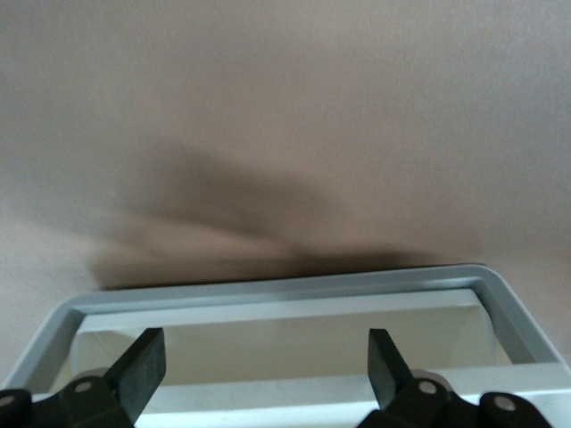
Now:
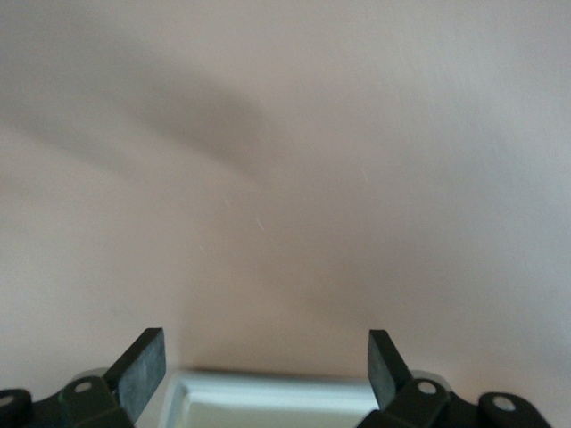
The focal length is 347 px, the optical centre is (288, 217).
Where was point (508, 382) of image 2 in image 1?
out of view
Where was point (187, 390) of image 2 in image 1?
[77, 317]
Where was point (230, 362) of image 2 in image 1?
[142, 258]
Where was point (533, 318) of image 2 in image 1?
out of view
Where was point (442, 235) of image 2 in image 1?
out of view
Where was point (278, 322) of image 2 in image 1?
[177, 140]
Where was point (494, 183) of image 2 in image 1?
out of view
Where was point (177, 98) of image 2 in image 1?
out of view
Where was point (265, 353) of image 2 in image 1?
[190, 227]
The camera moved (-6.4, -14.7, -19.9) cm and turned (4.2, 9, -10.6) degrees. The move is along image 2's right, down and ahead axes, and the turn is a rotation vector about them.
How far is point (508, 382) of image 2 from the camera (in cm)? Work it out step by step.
Match in image 1: out of view, so can't triangulate
Depth by eye ≈ 42.4 cm
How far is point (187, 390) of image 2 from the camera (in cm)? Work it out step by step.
Match in image 1: (77, 317)
Lens distortion: small
Corrected for the turn = (77, 317) rotated by (-4.2, -9, 10.6) degrees = (-33, 307)
Parallax in x = -33 − 187 = -220 px
Pixels from centre = -33 − 288 = -321 px
Depth = (focal length × move right − pixels from centre × move ahead) ÷ parallax = (347 × (-6.4) − (-321) × (-19.9)) ÷ (-220) = (-2220.8 − 6387.9) ÷ (-220) = -8608.7 ÷ (-220) = 39.1 cm
